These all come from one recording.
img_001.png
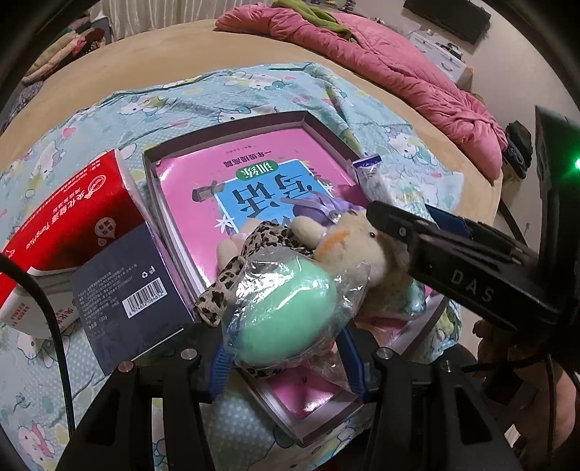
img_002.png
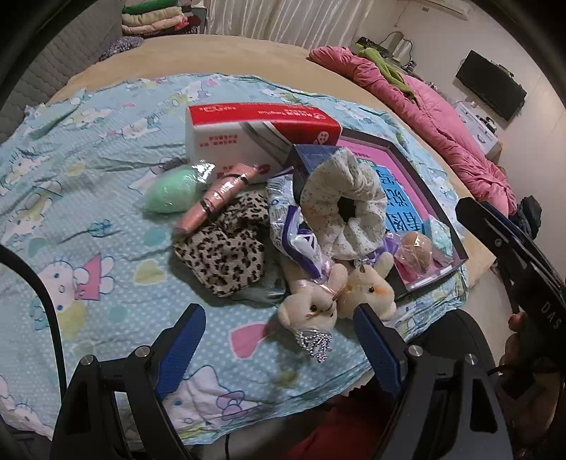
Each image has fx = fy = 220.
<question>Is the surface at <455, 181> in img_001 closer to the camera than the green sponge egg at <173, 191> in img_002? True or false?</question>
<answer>false</answer>
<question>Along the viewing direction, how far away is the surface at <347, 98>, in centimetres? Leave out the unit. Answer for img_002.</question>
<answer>59.2</answer>
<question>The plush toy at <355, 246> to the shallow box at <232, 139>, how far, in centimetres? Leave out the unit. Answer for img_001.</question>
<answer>20.7</answer>
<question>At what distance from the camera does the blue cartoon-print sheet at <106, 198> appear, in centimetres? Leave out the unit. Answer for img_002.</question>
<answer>18.5</answer>
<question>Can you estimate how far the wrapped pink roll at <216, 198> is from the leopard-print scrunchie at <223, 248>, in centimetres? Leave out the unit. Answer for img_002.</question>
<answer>4.3</answer>
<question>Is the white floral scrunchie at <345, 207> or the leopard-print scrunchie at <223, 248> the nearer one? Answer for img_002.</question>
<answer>leopard-print scrunchie</answer>
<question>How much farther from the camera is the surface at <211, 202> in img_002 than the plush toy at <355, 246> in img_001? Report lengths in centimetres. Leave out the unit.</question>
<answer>4.4</answer>
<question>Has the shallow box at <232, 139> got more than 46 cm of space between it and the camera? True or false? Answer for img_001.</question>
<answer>false</answer>
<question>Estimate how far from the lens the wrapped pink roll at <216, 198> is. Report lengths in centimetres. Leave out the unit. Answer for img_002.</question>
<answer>17.4</answer>
